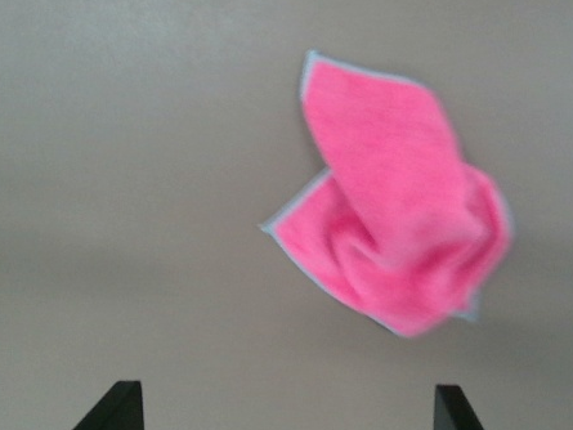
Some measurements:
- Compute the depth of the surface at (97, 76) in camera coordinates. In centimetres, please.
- Looks like 41.9 centimetres.
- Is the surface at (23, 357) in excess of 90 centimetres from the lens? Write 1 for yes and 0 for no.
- 0
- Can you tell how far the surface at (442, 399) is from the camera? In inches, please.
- Roughly 5.3 inches.
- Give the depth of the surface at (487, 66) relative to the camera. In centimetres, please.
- About 38.4 centimetres.
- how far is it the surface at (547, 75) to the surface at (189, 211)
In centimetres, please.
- 31.6 centimetres or so.
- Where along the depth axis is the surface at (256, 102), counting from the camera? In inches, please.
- The surface at (256, 102) sits about 16.1 inches away.
